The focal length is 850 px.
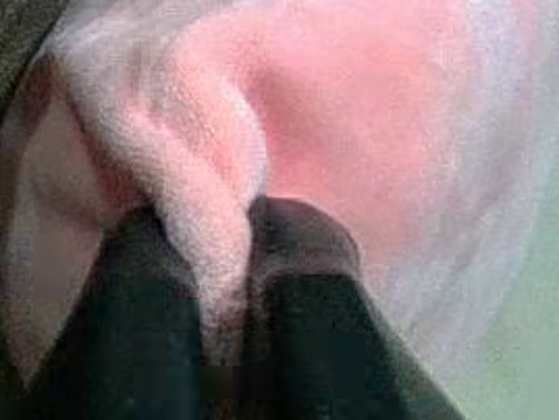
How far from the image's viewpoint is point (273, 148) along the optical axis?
0.110 metres

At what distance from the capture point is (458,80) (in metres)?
0.147

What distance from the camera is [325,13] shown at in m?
0.126

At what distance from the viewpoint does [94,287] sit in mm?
75

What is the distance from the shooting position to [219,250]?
3.28 inches

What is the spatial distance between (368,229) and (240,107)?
0.124ft

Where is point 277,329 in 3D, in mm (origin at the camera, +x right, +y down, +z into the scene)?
(0, 10, 72)

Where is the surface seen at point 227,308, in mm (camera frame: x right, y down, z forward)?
(-5, 9, 82)

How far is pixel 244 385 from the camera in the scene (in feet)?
0.263

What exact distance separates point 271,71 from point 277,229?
30mm

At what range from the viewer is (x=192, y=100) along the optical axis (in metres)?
0.095

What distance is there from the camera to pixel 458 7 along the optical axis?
152 millimetres

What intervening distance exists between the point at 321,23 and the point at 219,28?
0.75 inches

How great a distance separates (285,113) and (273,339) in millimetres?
46

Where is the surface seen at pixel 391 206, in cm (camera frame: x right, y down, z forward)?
(1.6, -0.1, 13.2)

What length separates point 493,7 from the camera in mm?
163

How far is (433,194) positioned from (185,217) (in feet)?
0.218

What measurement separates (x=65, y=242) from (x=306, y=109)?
1.51 inches
